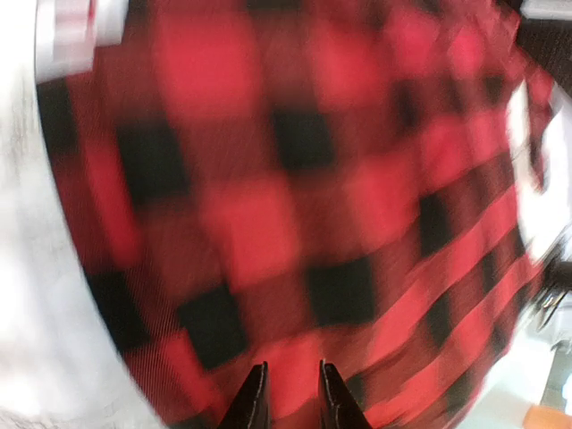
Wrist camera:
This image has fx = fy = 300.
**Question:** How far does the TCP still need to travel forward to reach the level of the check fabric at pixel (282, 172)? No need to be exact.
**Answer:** Estimated 7 cm.

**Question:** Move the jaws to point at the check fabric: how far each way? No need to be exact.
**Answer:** Roughly 1 cm left and 5 cm up.

